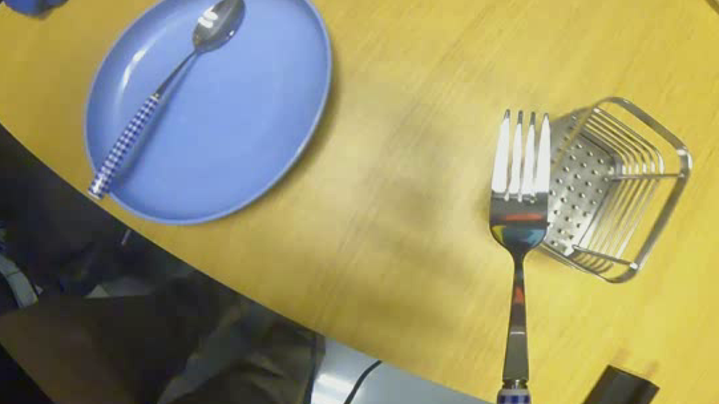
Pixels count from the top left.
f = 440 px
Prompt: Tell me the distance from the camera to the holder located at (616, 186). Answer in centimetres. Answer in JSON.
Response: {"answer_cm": 29.8}

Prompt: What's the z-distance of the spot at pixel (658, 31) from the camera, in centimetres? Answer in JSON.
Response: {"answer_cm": 30.2}

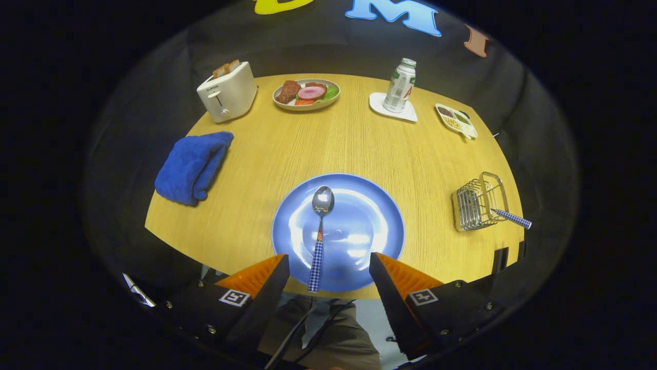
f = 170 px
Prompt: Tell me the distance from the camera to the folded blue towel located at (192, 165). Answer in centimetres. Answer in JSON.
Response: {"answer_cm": 23.1}

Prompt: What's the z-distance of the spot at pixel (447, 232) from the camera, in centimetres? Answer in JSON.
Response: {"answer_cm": 26.2}

